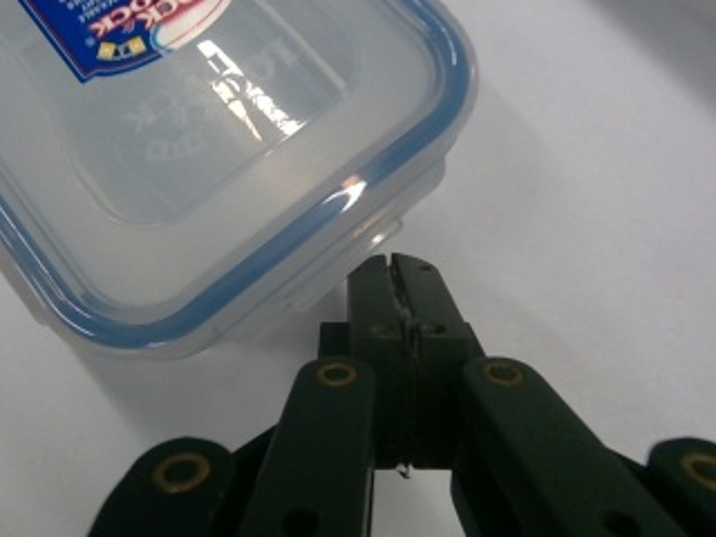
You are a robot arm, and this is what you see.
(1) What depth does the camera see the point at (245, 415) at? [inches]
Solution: 4.9
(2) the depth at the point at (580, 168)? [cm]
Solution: 14.6
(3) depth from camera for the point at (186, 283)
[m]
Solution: 0.113
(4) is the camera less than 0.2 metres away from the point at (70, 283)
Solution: Yes.
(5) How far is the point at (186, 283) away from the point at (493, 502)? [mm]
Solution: 81
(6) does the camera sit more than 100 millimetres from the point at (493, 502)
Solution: No.
